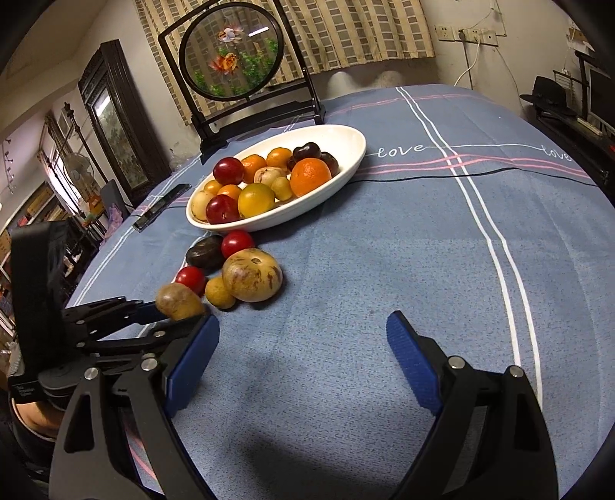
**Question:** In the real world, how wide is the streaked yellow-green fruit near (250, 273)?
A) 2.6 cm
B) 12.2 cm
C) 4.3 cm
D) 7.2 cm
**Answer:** C) 4.3 cm

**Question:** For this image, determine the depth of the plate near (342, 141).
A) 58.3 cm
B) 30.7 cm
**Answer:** B) 30.7 cm

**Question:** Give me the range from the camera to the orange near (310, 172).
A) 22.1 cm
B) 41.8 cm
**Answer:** A) 22.1 cm

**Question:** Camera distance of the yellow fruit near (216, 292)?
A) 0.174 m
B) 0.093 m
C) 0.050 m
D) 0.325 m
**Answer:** A) 0.174 m

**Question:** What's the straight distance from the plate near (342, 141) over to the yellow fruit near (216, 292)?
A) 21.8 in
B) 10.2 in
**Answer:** B) 10.2 in

